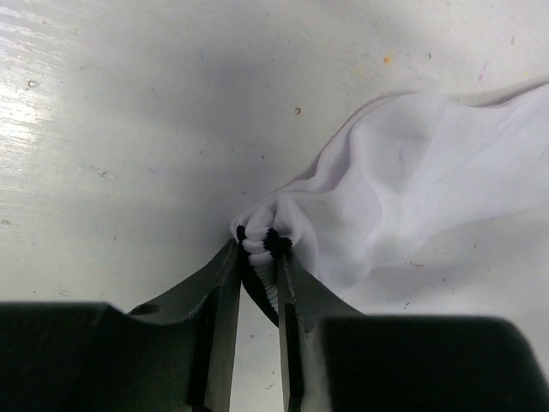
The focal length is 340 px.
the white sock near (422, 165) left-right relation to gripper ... Right
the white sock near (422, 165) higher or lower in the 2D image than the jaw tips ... Higher
